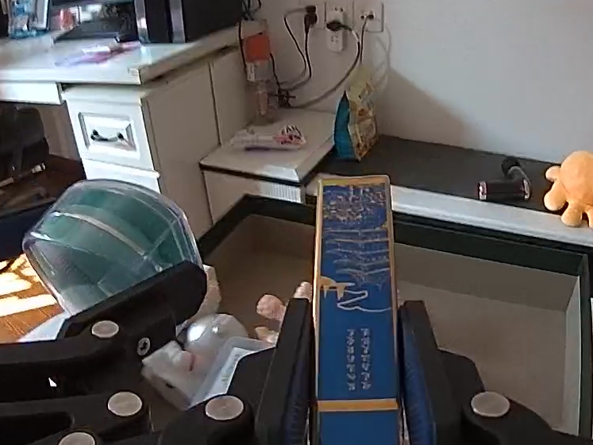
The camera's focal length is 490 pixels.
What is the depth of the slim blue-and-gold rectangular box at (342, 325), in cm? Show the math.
True size ≈ 1.7 cm
Opposite edges: (313, 325), (396, 325)
Size in the image = 396 - 313 = 83 px
Distance = focal length * true size / size in the image = 490 * 1.7 / 83 = 10.0 cm
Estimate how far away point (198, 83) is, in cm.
116.5
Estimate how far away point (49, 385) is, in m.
0.09
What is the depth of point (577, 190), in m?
1.00
